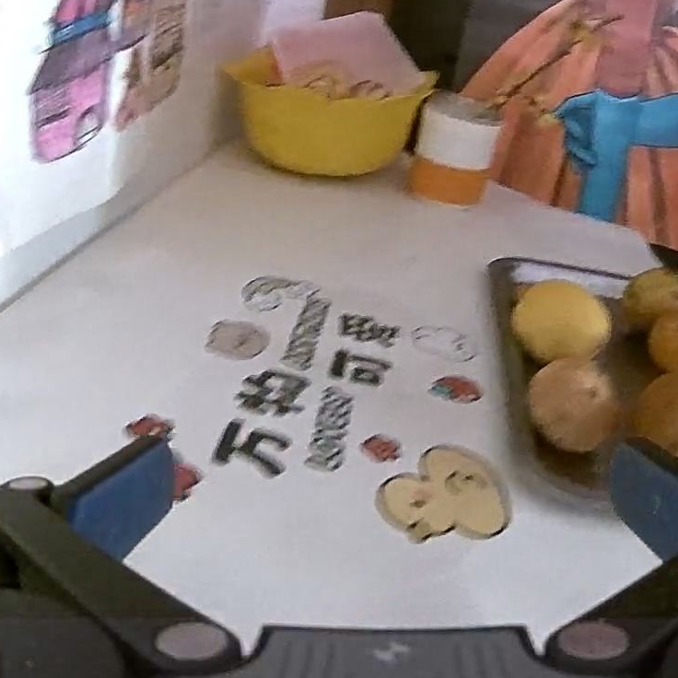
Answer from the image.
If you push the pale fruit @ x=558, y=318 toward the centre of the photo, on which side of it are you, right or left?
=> Right
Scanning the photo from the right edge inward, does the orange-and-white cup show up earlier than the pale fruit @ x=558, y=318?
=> No
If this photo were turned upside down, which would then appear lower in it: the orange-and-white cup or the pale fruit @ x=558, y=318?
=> The orange-and-white cup
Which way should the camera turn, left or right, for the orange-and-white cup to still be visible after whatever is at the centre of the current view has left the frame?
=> Right
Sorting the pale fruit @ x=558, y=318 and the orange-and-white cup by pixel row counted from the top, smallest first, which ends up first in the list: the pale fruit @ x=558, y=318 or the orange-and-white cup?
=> The orange-and-white cup
